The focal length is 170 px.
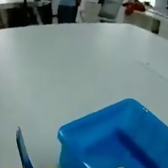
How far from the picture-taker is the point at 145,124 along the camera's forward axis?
20.6 cm

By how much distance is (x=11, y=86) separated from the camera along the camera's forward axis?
0.947 ft

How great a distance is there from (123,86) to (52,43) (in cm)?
27.6

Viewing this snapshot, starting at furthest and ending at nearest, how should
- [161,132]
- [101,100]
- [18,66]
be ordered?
[18,66]
[101,100]
[161,132]

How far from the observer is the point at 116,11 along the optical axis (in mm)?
2002

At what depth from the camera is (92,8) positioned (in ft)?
10.574

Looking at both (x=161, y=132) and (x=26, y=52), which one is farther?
(x=26, y=52)

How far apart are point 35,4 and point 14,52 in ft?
5.896

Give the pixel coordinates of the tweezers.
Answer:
(23, 158)

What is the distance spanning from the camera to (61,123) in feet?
0.777

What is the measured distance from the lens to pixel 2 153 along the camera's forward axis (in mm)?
172

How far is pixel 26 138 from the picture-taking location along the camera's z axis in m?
0.200

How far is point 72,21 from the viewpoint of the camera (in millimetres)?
2108

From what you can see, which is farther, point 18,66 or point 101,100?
point 18,66

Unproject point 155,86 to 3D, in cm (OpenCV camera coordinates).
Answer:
(17.5, 0.6, 38.7)

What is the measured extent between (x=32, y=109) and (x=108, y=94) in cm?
14.8

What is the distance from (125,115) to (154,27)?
3.045 m

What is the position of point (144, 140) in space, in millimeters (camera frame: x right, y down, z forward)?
(83, 70, 208)
